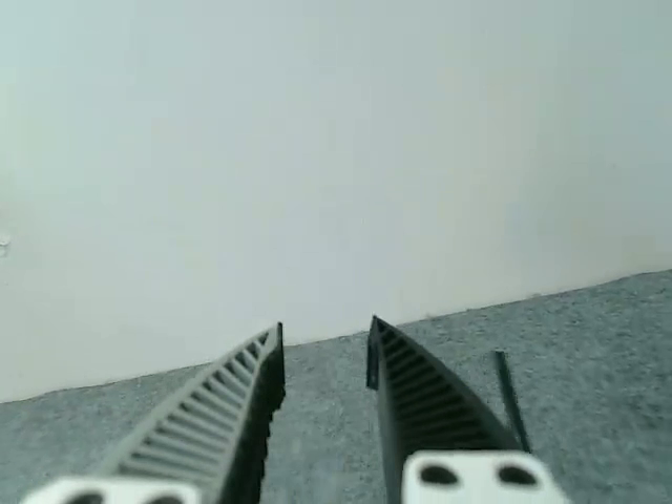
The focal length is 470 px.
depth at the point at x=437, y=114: 47.0 cm
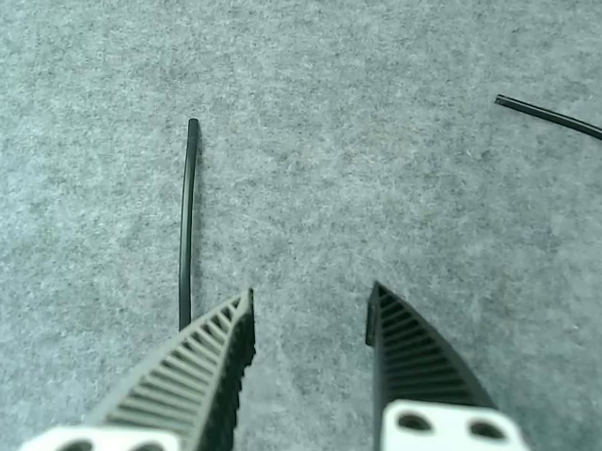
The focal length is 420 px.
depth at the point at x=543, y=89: 23.4 cm
